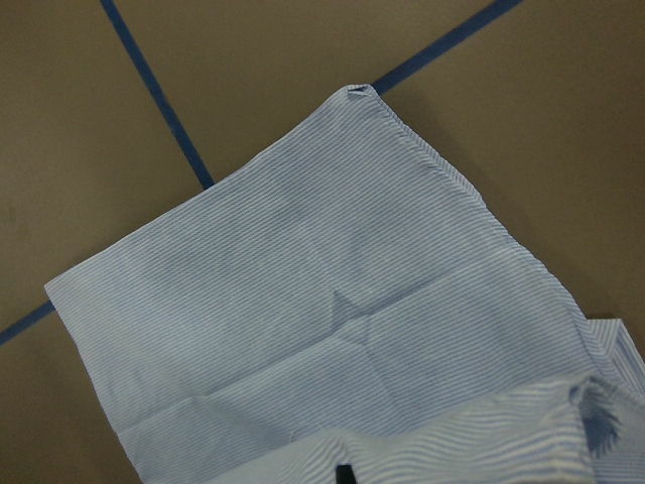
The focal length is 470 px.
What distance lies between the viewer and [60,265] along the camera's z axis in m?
0.391

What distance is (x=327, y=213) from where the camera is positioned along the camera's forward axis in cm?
31.8

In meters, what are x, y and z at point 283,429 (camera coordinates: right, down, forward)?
(-0.029, 0.135, 0.334)

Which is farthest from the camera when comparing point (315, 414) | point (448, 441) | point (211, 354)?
point (211, 354)

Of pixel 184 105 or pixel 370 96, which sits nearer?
pixel 370 96

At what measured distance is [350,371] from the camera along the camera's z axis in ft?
1.045

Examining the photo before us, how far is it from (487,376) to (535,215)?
0.105 metres

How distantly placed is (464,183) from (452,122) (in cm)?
4.3

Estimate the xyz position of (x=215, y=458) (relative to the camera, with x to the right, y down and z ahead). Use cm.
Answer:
(-8.2, 16.4, 35.0)

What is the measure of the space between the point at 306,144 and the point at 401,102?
69 mm

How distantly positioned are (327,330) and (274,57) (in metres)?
0.195

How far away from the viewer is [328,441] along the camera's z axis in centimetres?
21.1

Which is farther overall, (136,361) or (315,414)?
(136,361)

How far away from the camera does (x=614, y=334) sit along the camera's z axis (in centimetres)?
27.1

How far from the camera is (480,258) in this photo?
0.288 m

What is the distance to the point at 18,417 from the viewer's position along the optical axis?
1.338 ft

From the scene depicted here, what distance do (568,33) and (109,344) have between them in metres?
0.390

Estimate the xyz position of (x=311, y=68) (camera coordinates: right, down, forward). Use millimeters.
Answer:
(-8, -120, 324)

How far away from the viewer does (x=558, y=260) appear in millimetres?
284

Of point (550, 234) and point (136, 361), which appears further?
point (136, 361)

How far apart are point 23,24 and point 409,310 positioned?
390 mm

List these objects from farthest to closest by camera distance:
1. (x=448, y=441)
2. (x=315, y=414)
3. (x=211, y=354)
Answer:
(x=211, y=354) > (x=315, y=414) > (x=448, y=441)

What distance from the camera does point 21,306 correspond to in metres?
0.404
